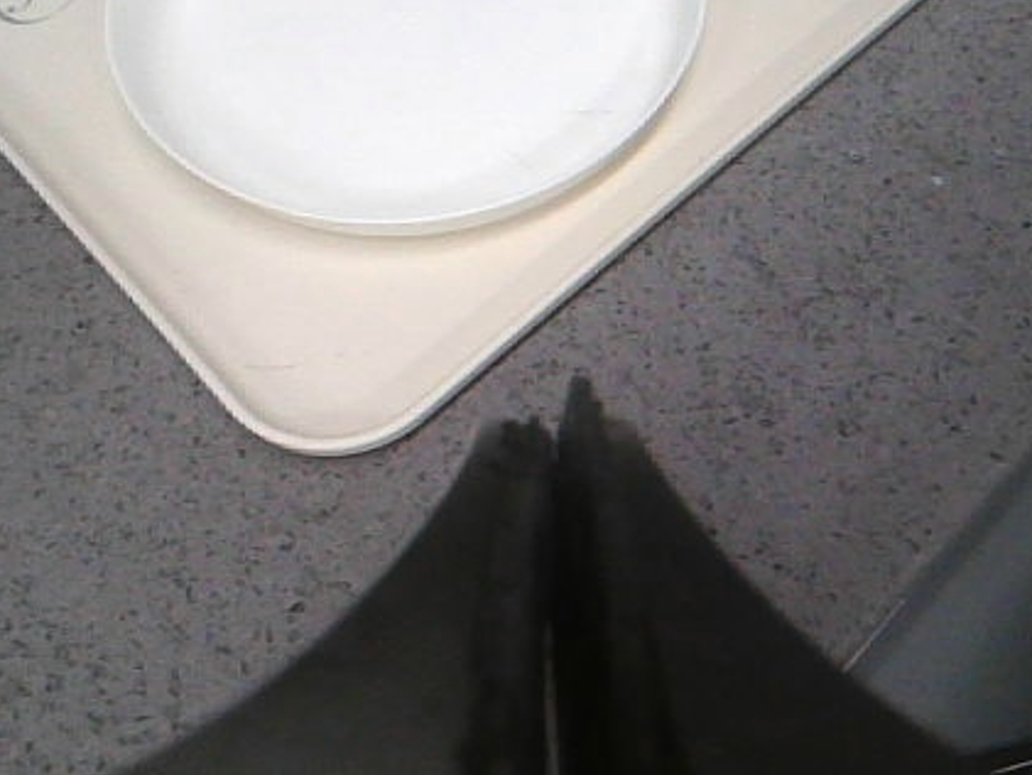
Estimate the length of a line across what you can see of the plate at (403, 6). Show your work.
Actual size ≈ 18.2 cm
Edges: (106, 7), (704, 7)
Apparent size = 704 − 106 = 598 px
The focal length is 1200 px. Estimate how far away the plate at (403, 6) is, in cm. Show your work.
Distance from the camera = focal length × actual size ÷ apparent size = 1200 × 18.2 ÷ 598 = 36.5 cm
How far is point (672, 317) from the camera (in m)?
0.329
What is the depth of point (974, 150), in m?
0.357
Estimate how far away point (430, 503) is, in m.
0.302
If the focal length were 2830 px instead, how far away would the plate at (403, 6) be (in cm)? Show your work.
Distance from the camera = focal length × actual size ÷ apparent size = 2830 × 18.2 ÷ 598 = 86.1 cm
